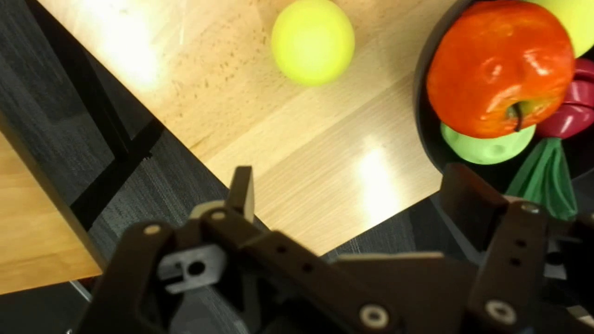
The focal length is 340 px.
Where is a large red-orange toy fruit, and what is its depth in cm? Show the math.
Position in the image: (498, 69)
Edges: (440, 41), (562, 99)
Size in the image = √((562 - 440)² + (99 - 41)²) = 135 px
Real size ≈ 7.3 cm
Distance = focal length · real size / size in the image = 340 · 7.3 / 135 = 18.4 cm
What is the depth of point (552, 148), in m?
0.26
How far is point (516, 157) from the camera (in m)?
0.28
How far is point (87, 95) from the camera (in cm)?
78.6
